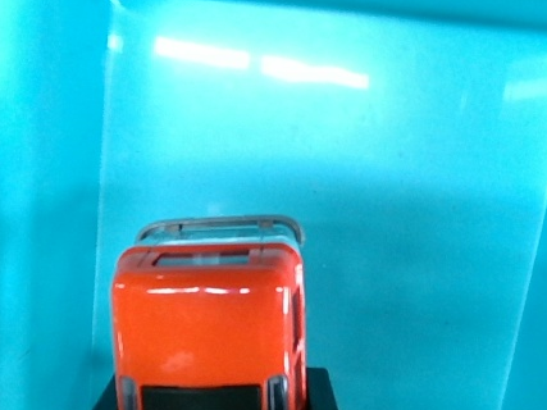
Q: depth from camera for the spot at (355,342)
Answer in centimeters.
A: 25.6 cm.
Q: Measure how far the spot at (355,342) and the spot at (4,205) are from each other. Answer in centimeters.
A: 17.6 cm.
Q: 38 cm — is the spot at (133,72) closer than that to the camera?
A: Yes.
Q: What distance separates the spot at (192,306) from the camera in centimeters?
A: 11.1 cm.
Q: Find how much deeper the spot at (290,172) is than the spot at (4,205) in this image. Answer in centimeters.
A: 7.0 cm.
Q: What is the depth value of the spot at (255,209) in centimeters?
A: 24.8 cm.
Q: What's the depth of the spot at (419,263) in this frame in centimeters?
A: 24.9 cm.
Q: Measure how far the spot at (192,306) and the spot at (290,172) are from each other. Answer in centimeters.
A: 14.1 cm.
